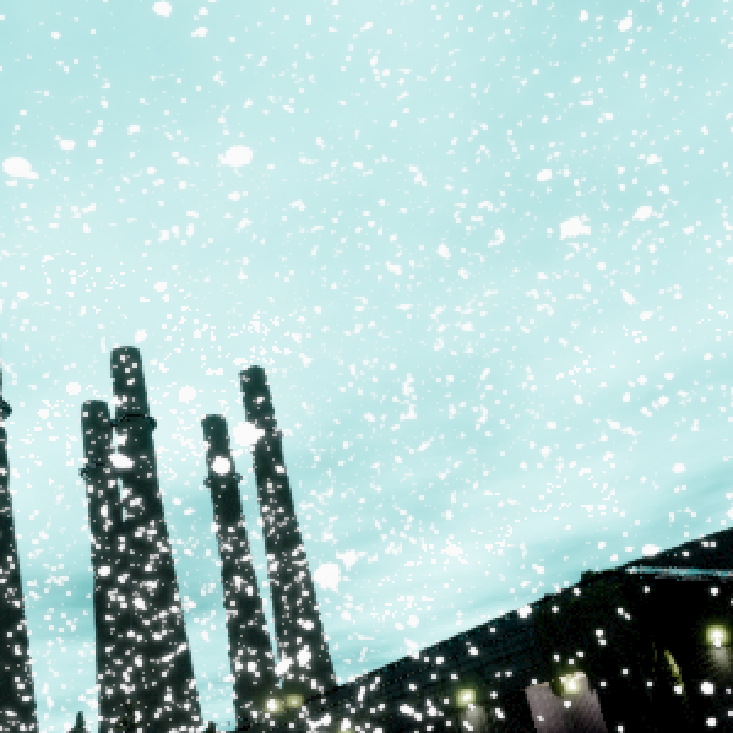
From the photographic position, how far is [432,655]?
102 feet

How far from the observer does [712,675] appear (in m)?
25.3

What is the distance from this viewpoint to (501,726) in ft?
90.2

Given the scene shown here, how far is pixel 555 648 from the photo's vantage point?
2625 centimetres

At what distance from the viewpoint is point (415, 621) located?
632cm

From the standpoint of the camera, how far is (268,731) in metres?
40.9

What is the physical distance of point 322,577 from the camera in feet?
16.6
